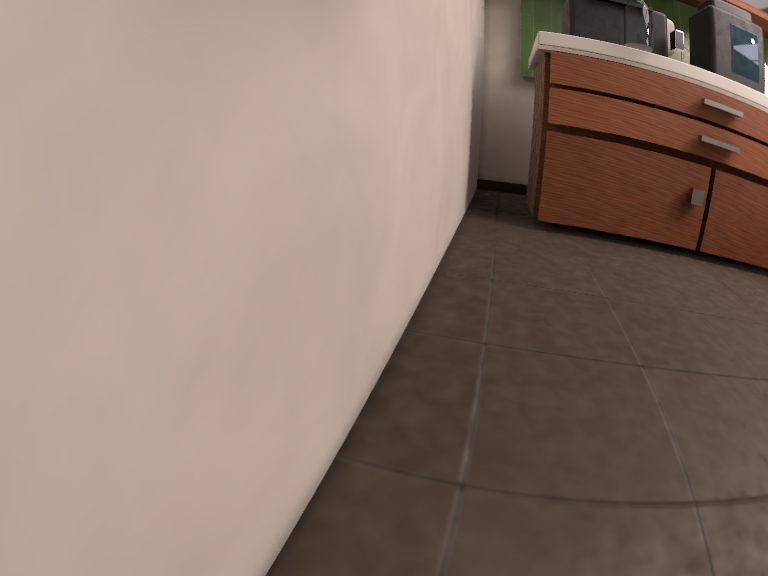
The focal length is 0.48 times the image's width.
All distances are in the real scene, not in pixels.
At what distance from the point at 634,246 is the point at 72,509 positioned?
1923 mm

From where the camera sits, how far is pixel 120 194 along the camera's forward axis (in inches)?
4.98

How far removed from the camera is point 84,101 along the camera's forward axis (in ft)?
0.32

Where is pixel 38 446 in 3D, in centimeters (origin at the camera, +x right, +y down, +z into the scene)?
(-14.0, 6.4, 9.1)

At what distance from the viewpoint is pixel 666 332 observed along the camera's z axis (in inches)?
28.93

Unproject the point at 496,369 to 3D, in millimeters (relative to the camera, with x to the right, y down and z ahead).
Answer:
(204, 147, 630)

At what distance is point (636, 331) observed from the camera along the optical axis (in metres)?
0.74

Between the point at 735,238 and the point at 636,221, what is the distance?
0.62 m

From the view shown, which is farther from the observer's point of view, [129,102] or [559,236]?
[559,236]

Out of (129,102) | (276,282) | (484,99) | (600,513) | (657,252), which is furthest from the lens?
(484,99)

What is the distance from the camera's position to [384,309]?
1.894ft

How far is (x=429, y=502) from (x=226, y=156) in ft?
1.34

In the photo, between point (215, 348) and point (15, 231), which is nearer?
point (15, 231)

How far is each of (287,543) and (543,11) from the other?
3.00 meters

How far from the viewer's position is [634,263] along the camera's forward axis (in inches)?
48.01

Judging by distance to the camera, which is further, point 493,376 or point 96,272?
point 493,376

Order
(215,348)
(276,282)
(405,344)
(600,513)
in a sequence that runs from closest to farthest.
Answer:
1. (215,348)
2. (276,282)
3. (600,513)
4. (405,344)

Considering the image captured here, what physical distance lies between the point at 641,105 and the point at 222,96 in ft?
5.67

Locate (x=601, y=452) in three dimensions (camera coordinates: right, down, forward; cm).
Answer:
(31.7, 24.0, 43.1)

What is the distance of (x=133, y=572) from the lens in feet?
0.42

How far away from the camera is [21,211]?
0.270ft

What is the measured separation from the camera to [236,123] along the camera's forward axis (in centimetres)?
19.0

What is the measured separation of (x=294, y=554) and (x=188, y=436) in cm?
23.2
